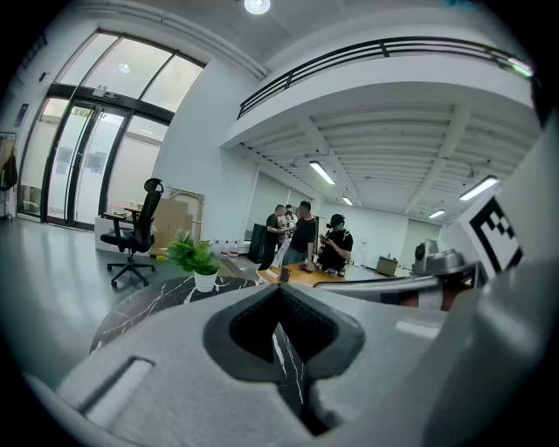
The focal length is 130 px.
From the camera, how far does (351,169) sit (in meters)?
2.926

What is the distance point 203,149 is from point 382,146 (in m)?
3.397

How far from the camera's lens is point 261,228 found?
345.6 centimetres

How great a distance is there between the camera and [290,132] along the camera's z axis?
2.110 metres

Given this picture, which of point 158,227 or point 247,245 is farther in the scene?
point 247,245

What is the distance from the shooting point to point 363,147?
1922mm

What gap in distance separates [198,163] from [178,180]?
542 millimetres

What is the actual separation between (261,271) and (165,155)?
272.3 centimetres

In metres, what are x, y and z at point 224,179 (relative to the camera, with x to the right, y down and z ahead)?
(-1.298, -0.982, 2.877)

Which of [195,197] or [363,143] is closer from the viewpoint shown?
[363,143]

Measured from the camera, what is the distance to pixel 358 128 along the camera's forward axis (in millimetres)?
1519

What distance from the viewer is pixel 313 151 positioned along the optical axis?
8.470 ft

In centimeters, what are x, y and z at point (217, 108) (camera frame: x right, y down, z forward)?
(-140.2, -257.0, 229.4)

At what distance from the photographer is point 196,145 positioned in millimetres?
2259

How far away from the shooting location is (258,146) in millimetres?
2910

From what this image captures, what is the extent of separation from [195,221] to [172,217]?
0.462 m

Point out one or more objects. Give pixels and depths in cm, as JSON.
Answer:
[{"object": "plant", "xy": [197, 257], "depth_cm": 48.7}]

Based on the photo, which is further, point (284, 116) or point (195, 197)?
point (195, 197)
